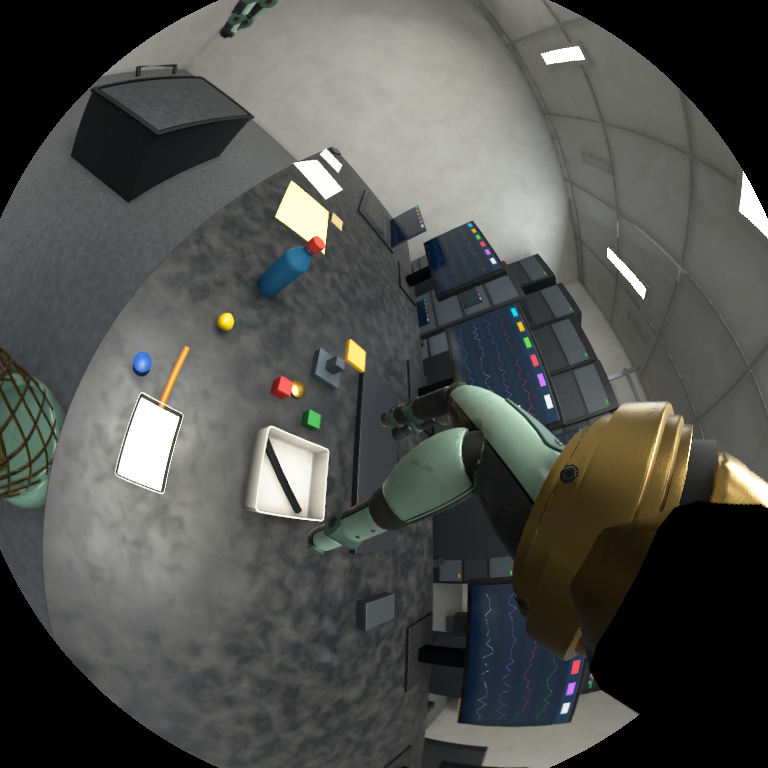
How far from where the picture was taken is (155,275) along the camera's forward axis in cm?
25.2

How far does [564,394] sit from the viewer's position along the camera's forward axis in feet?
6.696

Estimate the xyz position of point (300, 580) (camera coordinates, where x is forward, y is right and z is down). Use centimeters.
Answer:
(32.0, -14.2, 33.3)

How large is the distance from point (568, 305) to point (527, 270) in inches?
34.07

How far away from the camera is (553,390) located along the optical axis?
63.0 centimetres

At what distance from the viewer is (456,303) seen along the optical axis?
7.351ft

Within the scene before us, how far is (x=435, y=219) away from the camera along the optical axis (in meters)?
2.907

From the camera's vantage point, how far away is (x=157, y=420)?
9.04 inches

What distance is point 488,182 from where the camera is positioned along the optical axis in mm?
2332

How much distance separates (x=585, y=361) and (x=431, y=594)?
8.548 feet

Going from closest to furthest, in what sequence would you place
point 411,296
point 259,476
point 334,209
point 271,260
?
1. point 259,476
2. point 271,260
3. point 334,209
4. point 411,296

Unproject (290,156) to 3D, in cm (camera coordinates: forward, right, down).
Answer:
(201.5, -113.2, -275.4)

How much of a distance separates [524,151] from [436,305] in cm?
253.5

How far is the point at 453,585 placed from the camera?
89.88 inches

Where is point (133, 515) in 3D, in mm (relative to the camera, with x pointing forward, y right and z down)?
(161, -296, 155)

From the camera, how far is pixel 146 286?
238 mm

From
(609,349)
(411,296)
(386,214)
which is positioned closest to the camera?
(411,296)

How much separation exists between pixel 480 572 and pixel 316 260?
8.394ft

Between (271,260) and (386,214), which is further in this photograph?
(386,214)

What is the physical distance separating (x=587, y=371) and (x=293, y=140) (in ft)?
13.819

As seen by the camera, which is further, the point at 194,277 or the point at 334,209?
the point at 334,209

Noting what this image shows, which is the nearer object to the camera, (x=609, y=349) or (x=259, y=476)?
(x=259, y=476)

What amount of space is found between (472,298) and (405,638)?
238.9cm
